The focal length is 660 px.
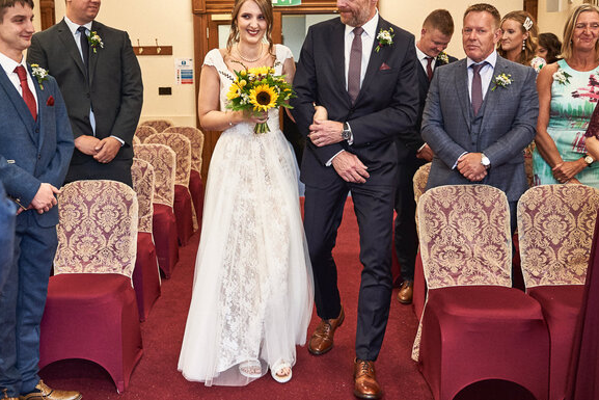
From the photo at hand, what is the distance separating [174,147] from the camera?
649cm

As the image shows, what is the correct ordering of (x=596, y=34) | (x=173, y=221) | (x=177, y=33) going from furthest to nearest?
1. (x=177, y=33)
2. (x=173, y=221)
3. (x=596, y=34)

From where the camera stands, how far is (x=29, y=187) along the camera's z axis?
2.85 meters

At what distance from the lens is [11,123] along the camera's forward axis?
2.90 meters

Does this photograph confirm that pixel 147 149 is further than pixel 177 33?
No

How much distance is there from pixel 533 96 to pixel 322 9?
582 centimetres

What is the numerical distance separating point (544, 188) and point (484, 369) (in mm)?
1031

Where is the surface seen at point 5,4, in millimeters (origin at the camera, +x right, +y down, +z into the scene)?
(-1291, -858, 2837)

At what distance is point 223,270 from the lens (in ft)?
11.4

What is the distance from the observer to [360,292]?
3.42 m

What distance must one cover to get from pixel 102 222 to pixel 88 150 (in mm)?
625

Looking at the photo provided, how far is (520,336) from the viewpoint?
3148mm

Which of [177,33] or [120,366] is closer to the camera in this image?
[120,366]

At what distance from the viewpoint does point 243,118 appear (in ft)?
11.3

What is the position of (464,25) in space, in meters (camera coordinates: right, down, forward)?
(0.98, -1.03, 3.89)

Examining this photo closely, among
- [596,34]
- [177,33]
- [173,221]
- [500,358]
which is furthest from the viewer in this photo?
[177,33]

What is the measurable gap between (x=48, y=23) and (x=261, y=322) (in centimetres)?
741

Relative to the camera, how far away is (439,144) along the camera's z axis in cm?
389

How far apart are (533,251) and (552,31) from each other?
599cm

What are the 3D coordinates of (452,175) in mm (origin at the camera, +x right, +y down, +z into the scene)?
(900, -149, 3900)

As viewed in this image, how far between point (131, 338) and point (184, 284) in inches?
67.2

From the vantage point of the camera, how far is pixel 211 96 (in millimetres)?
3652
